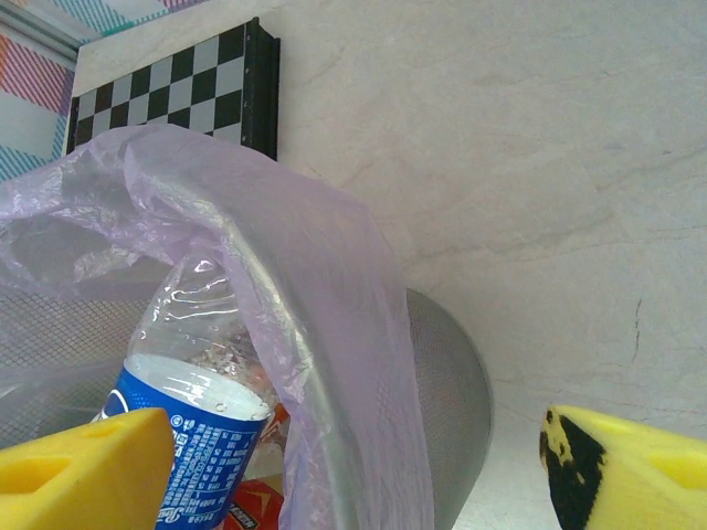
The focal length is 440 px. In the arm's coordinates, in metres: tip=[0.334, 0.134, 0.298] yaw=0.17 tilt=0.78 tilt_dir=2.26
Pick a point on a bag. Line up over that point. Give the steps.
Bag: at (94, 223)
Where the gripper would land: (514, 372)
Offset right in the picture ≈ -0.127 m
Offset up in the picture ≈ 0.070 m
Picture right, in the arm's axes = (cos(yaw), sin(yaw)) = (cos(0.17), sin(0.17)) = (0.986, 0.169)
Picture up, in the arm's axes = (-sin(yaw), cos(yaw)) = (-0.169, 0.986)
Move = offset right * picture right + offset up * picture up = -0.127 * (0.986, 0.169) + 0.070 * (-0.169, 0.986) = (-0.137, 0.048) m
Target = tip + move = (0.334, 0.134) + (-0.137, 0.048) = (0.197, 0.182) m
Distance to move = sqrt((-0.137)^2 + 0.048^2) = 0.145 m
Lined up to begin with (within 0.02 m)? 0.145 >= 0.02, so no
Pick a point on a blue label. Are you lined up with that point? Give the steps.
Blue label: at (214, 446)
Where the gripper would land: (514, 372)
Offset right in the picture ≈ -0.065 m
Offset up in the picture ≈ -0.014 m
Picture right, in the arm's axes = (cos(yaw), sin(yaw)) = (cos(0.17), sin(0.17)) = (0.986, 0.169)
Picture up, in the arm's axes = (-sin(yaw), cos(yaw)) = (-0.169, 0.986)
Move = offset right * picture right + offset up * picture up = -0.065 * (0.986, 0.169) + (-0.014) * (-0.169, 0.986) = (-0.062, -0.025) m
Target = tip + move = (0.334, 0.134) + (-0.062, -0.025) = (0.272, 0.109) m
Distance to move = sqrt((-0.062)^2 + (-0.025)^2) = 0.067 m
Lined up (within 0.02 m)? 0.067 >= 0.02, so no
